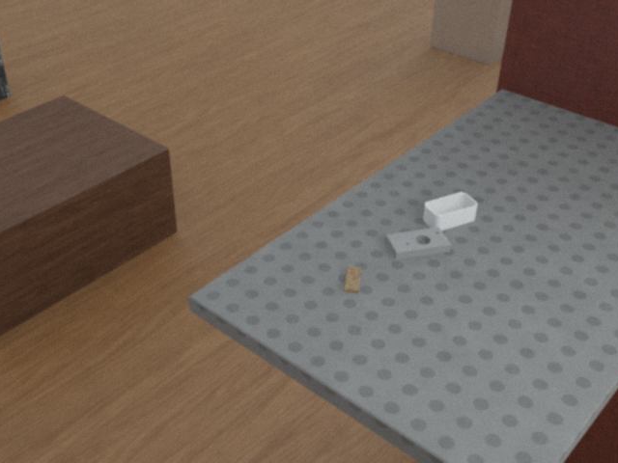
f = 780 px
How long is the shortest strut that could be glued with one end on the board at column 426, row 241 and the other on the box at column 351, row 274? 6.0 centimeters.
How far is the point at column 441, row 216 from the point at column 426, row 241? 4.8 centimeters.
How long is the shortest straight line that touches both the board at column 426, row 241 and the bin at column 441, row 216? 0.7 centimeters.
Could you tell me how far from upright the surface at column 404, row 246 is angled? 88 deg.
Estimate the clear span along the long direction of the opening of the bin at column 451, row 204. 7.4 centimeters.
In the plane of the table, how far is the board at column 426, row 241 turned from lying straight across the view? 15 deg.
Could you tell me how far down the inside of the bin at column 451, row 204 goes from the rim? 2.7 centimeters.
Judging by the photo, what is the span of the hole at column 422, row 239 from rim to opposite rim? 2.3 centimeters.
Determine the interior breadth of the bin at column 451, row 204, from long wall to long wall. 3.9 centimeters.
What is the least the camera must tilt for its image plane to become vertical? 36 deg.
